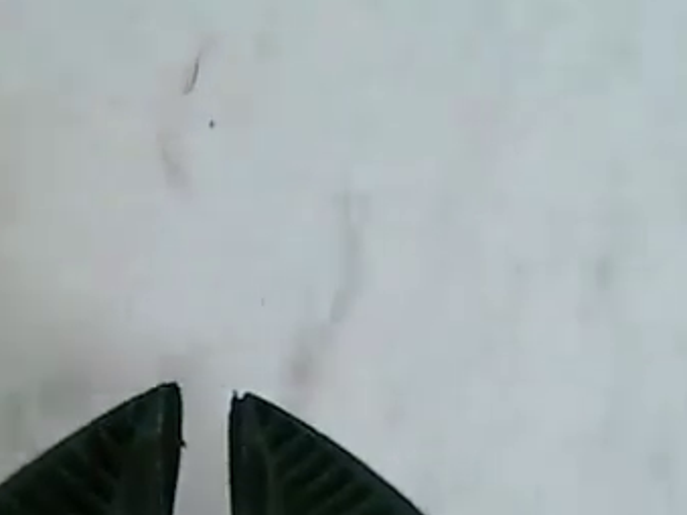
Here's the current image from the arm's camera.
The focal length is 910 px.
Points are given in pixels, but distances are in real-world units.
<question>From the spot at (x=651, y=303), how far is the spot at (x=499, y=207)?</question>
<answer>around 31mm</answer>
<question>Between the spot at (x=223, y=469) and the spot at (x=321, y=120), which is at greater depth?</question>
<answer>the spot at (x=321, y=120)</answer>
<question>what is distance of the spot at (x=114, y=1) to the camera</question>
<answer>around 183mm</answer>
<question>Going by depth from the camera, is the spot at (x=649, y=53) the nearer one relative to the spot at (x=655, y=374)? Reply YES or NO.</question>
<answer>NO</answer>
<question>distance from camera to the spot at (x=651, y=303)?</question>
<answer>around 167mm</answer>
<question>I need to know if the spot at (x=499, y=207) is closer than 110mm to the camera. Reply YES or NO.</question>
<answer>NO</answer>
